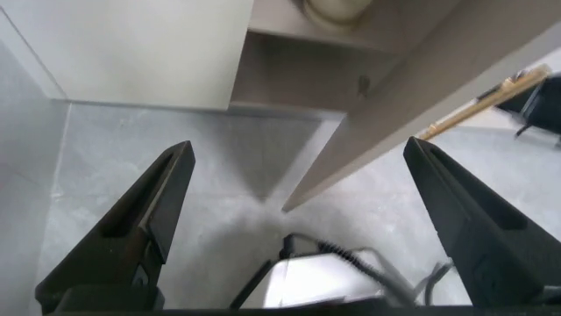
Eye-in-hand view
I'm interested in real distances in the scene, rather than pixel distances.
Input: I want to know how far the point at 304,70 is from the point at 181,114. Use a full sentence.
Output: The real-world distance between the point at 304,70 and the point at 181,114 is approximately 39.6 centimetres.
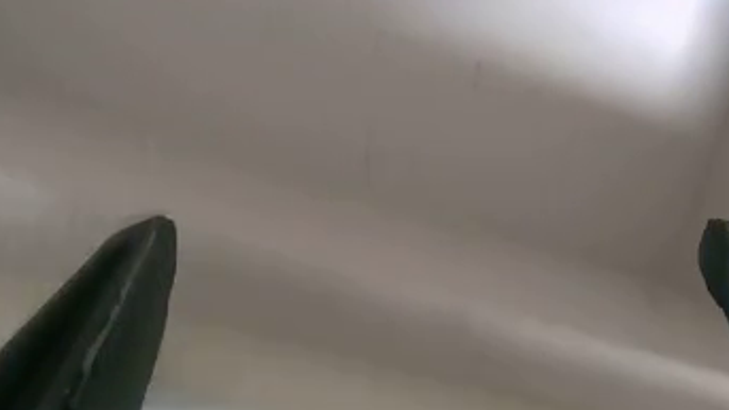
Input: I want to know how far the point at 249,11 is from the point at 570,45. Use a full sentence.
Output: The real-world distance between the point at 249,11 and the point at 570,45 is approximately 11.9 centimetres.
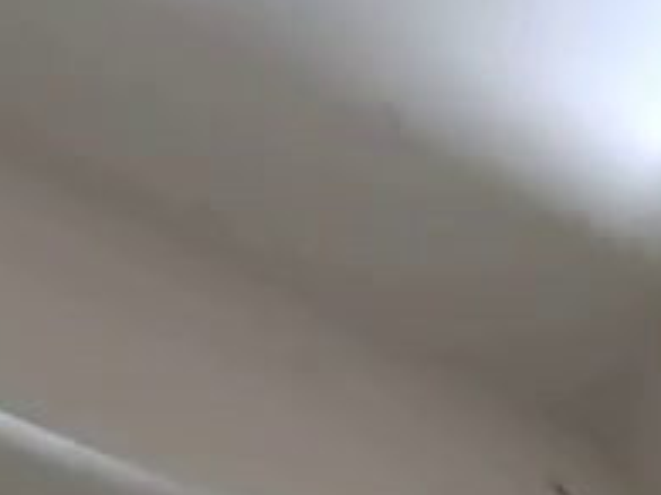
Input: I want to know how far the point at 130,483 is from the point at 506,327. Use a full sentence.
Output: The real-world distance between the point at 130,483 and the point at 506,327 is approximately 17.0 centimetres.
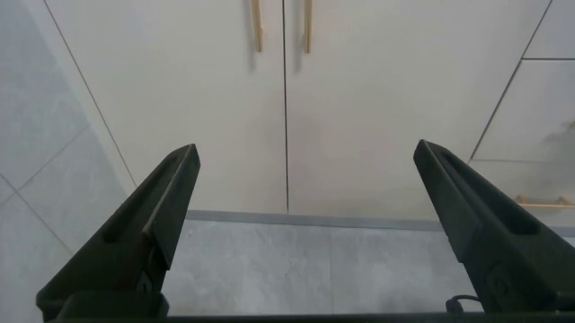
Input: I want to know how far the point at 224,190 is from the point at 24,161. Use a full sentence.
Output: The real-world distance between the point at 224,190 and the point at 24,161 is approximately 38.6 centimetres.
